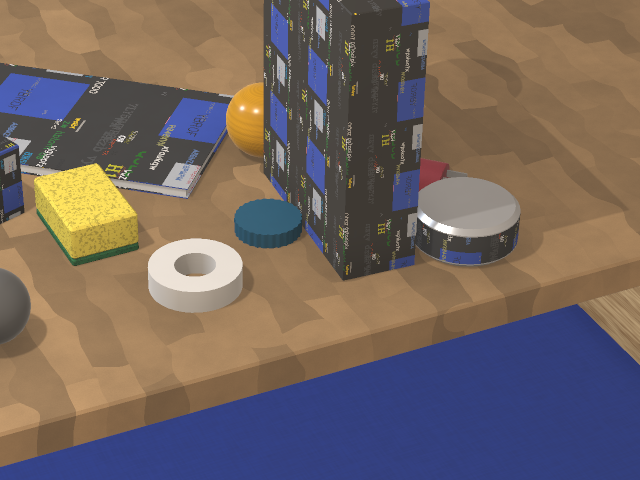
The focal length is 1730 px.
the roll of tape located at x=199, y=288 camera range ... 1.3 m
